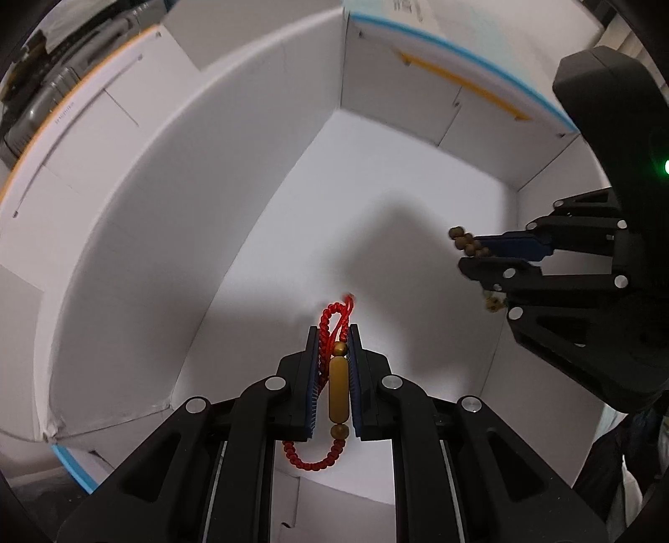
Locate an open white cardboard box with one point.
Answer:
(167, 234)

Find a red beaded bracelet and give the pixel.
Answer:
(339, 389)

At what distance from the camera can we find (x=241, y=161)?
0.452ft

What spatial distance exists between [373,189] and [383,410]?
182 millimetres

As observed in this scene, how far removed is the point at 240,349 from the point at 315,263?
82 mm

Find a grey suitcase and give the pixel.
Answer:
[38, 96]

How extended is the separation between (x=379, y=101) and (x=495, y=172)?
143 mm

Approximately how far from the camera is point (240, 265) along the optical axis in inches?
7.23

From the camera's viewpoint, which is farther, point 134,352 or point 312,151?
point 312,151

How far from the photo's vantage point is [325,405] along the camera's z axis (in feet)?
0.508

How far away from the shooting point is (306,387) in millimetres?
77

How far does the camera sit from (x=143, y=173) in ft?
0.246

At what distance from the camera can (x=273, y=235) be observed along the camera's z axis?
191mm

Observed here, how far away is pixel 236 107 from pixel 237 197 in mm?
60

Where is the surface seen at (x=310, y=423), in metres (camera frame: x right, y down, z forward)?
(-0.006, 0.042, 0.064)

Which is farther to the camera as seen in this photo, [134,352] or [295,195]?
[295,195]

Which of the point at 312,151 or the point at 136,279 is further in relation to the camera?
the point at 312,151

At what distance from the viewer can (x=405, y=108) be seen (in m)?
0.205

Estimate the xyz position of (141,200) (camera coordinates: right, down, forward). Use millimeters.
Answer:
(-78, -30, 80)

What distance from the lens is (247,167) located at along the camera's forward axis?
0.148 m
